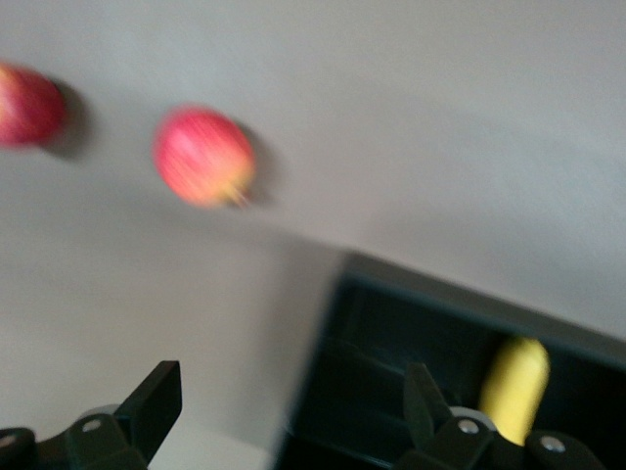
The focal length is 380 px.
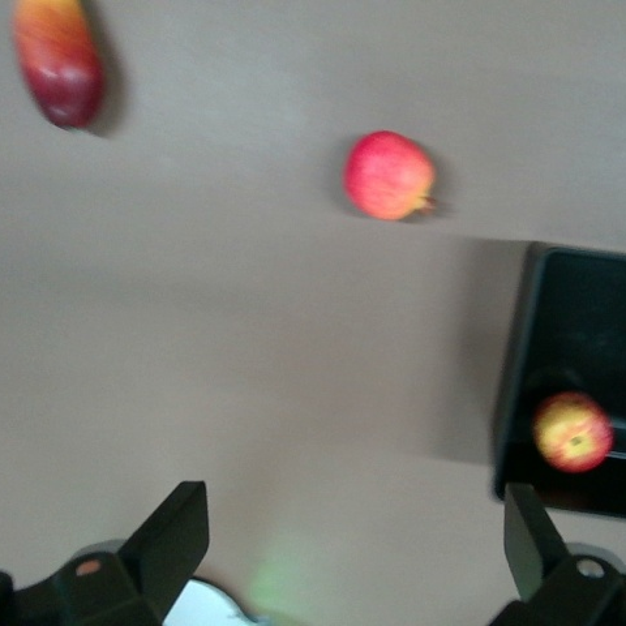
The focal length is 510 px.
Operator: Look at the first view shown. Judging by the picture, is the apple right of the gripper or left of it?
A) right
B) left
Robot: B
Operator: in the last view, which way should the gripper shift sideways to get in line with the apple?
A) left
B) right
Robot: B
